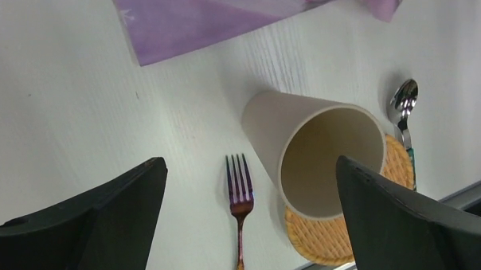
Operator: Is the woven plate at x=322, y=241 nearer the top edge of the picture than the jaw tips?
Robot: No.
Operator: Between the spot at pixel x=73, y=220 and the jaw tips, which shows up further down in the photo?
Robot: The spot at pixel x=73, y=220 is further down in the photo.
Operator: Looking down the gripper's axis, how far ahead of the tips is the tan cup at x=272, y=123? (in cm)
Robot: 6.9 cm ahead.
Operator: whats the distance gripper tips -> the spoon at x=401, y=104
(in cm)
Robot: I estimate 28.2 cm.
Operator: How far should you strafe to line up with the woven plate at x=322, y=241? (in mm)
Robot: It's 90 mm right.
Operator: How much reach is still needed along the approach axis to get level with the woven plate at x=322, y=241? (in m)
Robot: Something like 0.054 m.
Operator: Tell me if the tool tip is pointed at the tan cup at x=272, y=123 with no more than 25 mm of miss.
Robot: No
